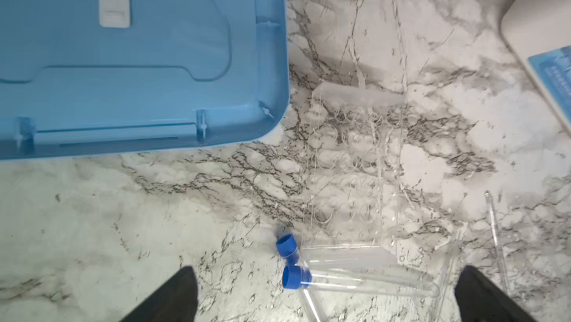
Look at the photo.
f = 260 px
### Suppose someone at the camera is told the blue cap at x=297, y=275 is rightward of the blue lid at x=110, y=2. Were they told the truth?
yes

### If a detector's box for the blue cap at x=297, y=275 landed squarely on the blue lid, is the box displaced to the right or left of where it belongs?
left

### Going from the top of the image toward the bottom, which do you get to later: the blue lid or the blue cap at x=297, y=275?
the blue cap

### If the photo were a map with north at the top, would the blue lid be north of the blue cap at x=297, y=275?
yes

